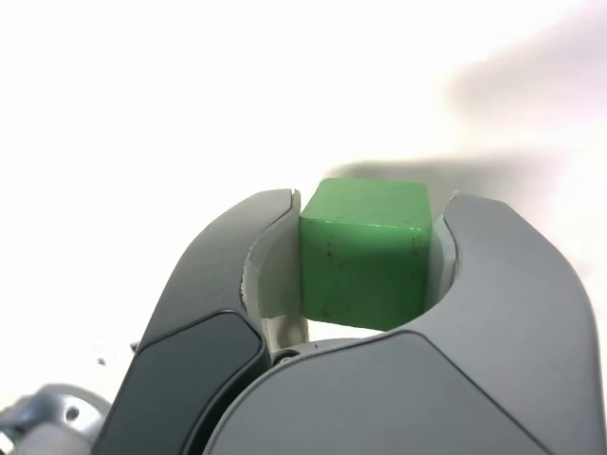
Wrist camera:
- Range to pixel (258, 145)? (Unit: cm) Just the number.
= 20.1
- So how far away from us is pixel (427, 154) in this picture? (Unit: cm) Just the number.
= 18.5
- Estimate the distance that separates pixel (174, 296) and pixel (234, 78). (Unit: cm) Just the number.
= 14.3
